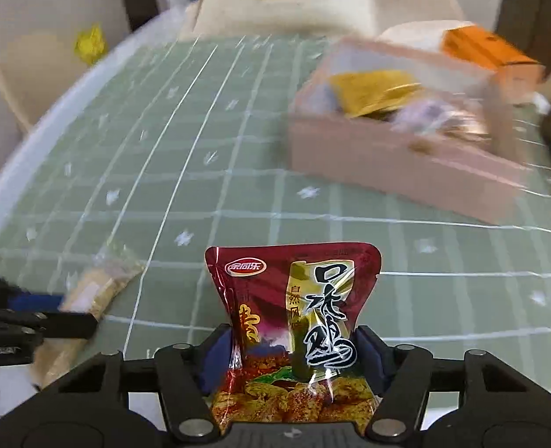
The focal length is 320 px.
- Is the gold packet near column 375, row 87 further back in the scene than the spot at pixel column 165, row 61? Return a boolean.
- false
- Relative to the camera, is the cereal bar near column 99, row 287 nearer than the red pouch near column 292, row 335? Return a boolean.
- false
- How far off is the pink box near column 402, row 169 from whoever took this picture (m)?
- Roughly 0.241 meters.
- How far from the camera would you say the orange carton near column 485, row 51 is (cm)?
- 34.7 centimeters.
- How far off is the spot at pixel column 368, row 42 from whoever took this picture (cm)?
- 34.0 centimeters from the camera.
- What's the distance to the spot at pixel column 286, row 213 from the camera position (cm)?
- 26.5 centimeters from the camera.
